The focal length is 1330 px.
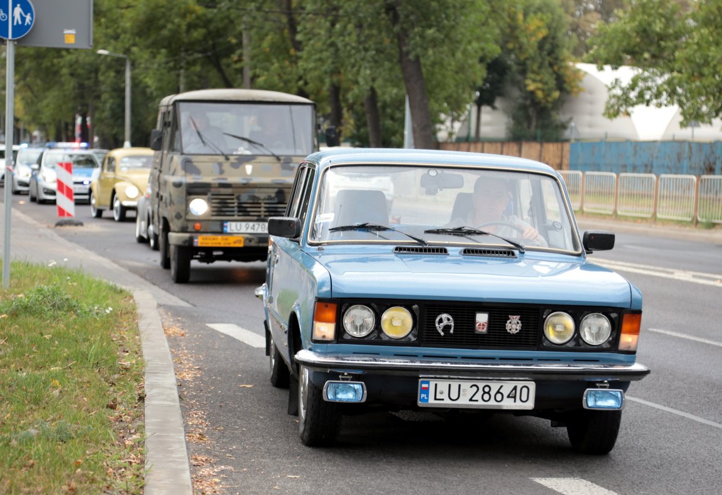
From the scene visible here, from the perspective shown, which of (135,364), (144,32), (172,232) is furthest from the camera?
(144,32)

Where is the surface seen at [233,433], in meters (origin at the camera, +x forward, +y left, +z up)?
(7.29, 0.70, -1.02)

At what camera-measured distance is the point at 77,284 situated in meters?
13.4

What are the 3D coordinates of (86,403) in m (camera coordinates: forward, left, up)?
(7.15, 1.48, -0.84)

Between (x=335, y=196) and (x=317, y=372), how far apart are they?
1.47 m

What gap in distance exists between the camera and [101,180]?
31941 millimetres

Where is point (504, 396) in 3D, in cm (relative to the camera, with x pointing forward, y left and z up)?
(642, -69, -72)

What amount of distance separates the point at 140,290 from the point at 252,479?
803 cm

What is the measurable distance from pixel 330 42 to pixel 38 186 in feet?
39.7

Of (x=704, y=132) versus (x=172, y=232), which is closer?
(x=172, y=232)

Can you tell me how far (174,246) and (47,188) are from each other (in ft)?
79.1

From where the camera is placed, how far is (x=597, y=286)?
6671 millimetres

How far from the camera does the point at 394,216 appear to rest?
7569 mm

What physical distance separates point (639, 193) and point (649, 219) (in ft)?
2.49

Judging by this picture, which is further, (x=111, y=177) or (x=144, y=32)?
(x=144, y=32)

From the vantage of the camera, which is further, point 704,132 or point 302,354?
point 704,132

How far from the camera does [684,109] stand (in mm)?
44182

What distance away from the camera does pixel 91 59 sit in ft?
259

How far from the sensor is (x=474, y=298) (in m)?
6.43

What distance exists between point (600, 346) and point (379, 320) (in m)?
1.12

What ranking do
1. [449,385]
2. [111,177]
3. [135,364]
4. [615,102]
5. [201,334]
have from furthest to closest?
[615,102] > [111,177] > [201,334] > [135,364] > [449,385]

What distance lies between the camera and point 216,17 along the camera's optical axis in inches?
2317

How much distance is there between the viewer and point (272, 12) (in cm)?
5142
